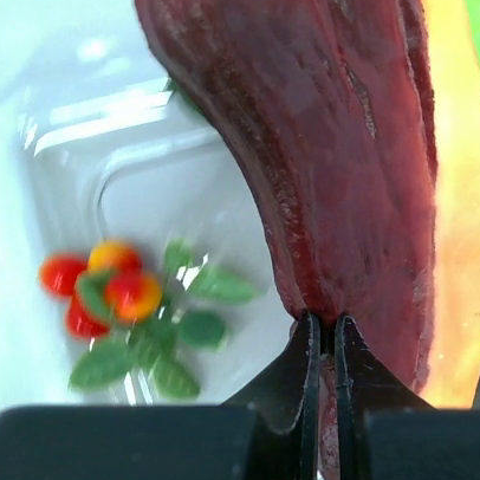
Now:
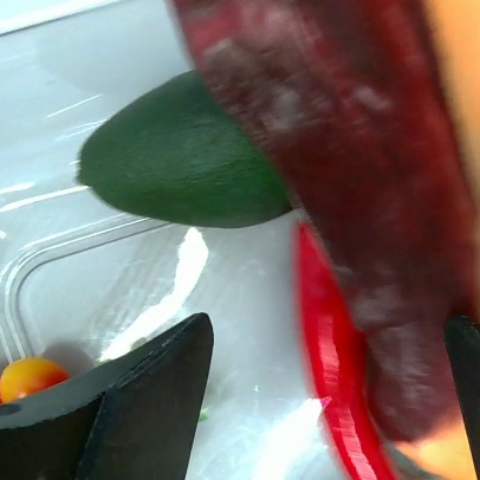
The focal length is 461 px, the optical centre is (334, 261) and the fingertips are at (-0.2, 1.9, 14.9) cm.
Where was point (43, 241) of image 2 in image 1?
[117, 161]
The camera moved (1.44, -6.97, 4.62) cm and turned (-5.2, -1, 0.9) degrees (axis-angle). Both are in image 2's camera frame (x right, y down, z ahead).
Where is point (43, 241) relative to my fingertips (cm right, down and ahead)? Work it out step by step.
Same point in image 1: (117, 161)
Lens distortion: small
Without the rotation = (117, 161) rotated by (5.2, 1, -0.9) degrees = (120, 121)
Parallax in y = 121 - 241 = -120 px
Pixels from centre = 121 - 261 = -140 px
Depth = (focal length * move down - pixels from centre * move ahead) / parallax = (461 * (-6.97) - (-140) * 4.62) / (-120) = (-3213.17 - (-646.8)) / (-120) = -2566.37 / (-120) = 21.4 cm
Right of the camera: about -13.7 cm
Down from the camera: about -0.9 cm
Offset = (right, down, depth) - fingertips = (-13.7, -0.9, 21.4) - (-0.2, 1.9, 14.9) = (-13.5, -2.8, 6.5) cm
Between the fingers? no
